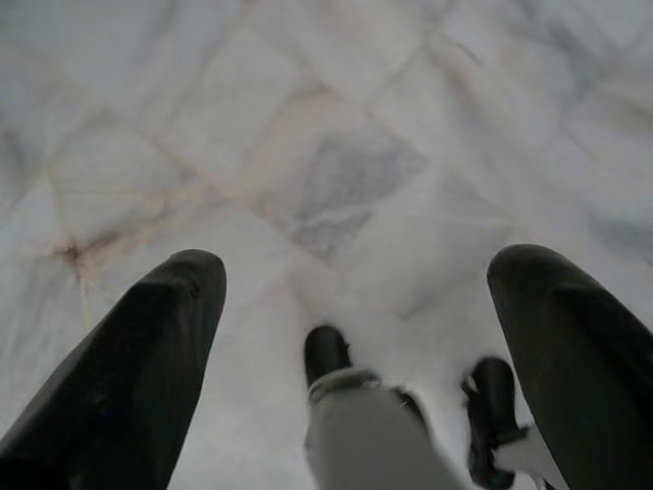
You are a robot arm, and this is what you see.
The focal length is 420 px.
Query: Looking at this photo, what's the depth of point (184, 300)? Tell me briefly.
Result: Its depth is about 2.9 in.
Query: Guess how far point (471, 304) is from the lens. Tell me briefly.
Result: 25.8 in or so.
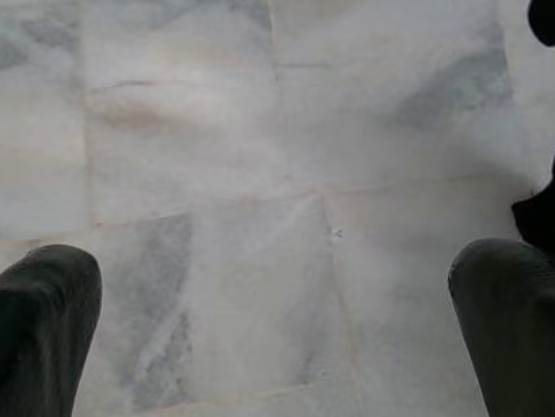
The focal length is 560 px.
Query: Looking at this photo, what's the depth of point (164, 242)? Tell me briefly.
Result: Its depth is about 28.3 in.
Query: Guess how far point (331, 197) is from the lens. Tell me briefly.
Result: 29.1 in or so.
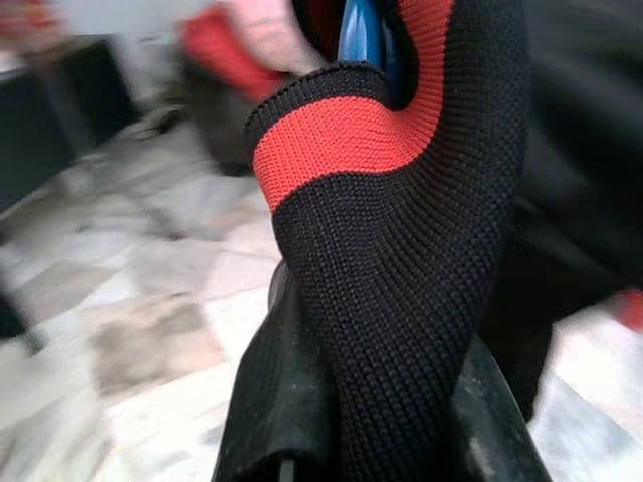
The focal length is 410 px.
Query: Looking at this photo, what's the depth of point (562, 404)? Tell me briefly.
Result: Its depth is about 36.7 in.
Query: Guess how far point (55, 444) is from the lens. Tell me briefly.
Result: 36.4 in or so.
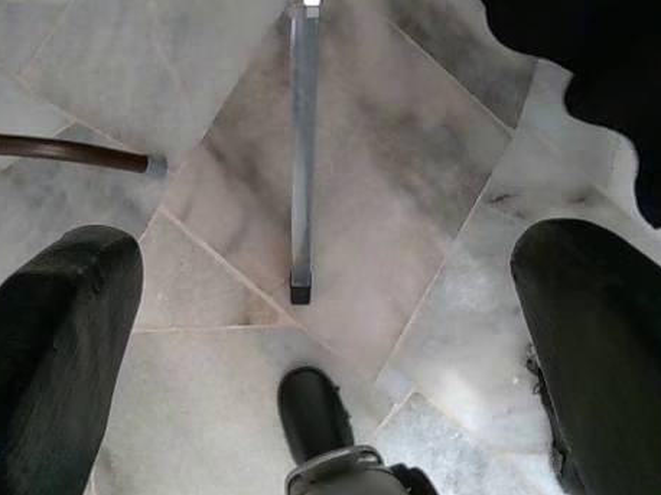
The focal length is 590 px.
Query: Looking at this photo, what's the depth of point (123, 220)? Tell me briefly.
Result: Its depth is about 25.3 in.
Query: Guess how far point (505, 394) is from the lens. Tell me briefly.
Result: 26.3 in or so.
